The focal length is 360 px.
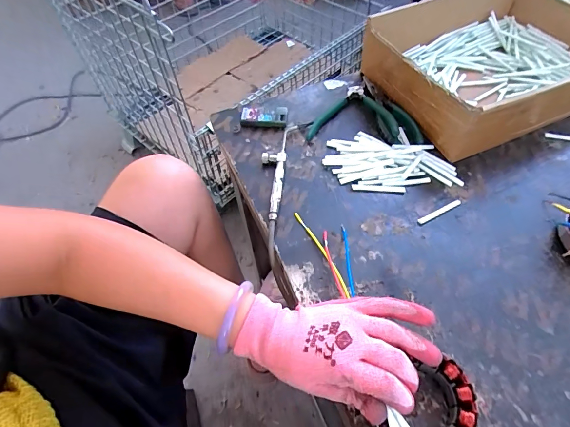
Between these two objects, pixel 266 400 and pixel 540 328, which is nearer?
pixel 540 328

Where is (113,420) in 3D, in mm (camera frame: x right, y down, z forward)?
(-169, 206, 375)

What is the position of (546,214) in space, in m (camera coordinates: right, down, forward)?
(0.319, 0.001, 0.431)

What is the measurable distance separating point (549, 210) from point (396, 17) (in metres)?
0.353

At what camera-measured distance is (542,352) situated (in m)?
0.342

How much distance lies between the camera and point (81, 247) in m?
0.321

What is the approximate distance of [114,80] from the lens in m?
1.081

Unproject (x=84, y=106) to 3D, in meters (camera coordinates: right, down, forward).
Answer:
(-0.789, -0.424, 1.450)

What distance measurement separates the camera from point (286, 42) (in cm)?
143.7

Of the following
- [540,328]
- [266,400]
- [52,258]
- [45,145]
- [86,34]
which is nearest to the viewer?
[52,258]

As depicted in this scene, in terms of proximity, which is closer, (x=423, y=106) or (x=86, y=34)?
(x=423, y=106)

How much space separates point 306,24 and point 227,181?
821 millimetres

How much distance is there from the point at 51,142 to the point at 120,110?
1.273 ft

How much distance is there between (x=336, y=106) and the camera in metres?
0.546

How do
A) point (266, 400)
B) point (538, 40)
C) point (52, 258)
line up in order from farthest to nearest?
point (266, 400)
point (538, 40)
point (52, 258)

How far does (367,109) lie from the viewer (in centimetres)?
52.6

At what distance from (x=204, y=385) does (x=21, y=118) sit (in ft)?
4.458

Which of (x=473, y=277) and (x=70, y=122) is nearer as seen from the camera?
(x=473, y=277)

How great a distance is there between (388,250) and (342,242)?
2.07 inches

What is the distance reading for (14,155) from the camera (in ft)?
4.569

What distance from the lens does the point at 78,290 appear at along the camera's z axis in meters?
0.330

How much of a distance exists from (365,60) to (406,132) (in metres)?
0.163

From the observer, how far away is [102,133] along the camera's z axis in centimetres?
133.0
